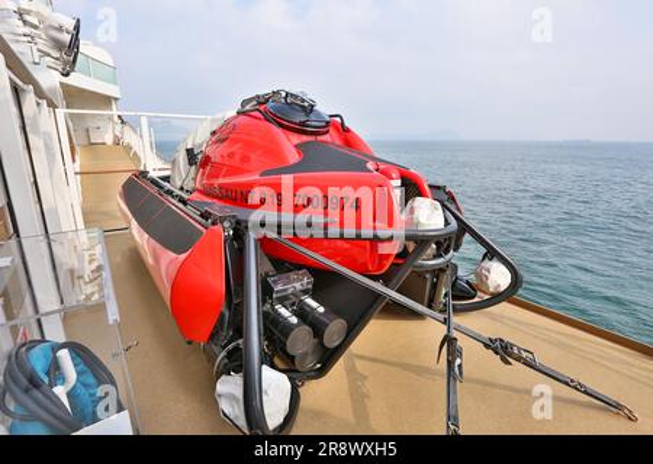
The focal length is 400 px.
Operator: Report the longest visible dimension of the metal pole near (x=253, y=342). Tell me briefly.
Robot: Best guess, 2.4 ft.
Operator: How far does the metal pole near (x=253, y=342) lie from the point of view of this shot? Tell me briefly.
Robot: 4.8 ft or so.
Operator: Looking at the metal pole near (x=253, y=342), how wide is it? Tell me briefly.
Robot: Approximately 0.2 ft.
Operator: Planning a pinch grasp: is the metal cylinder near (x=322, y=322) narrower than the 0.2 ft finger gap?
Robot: no
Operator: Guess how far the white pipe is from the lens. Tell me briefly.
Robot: It's about 4.5 ft away.
